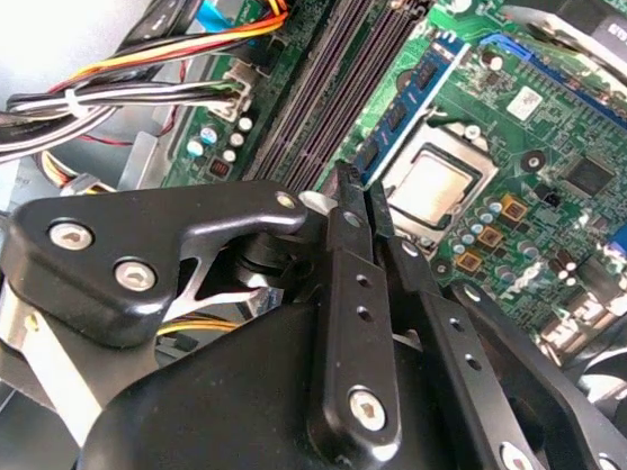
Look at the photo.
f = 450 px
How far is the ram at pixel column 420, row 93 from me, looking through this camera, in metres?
0.151 m
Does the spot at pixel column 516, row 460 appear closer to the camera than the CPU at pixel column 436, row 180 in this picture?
yes
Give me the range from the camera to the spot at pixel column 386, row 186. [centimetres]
22.3 cm
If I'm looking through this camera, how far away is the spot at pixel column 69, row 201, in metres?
0.081 m
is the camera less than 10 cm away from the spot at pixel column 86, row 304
yes
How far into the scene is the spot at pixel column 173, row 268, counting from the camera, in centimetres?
8.0 cm
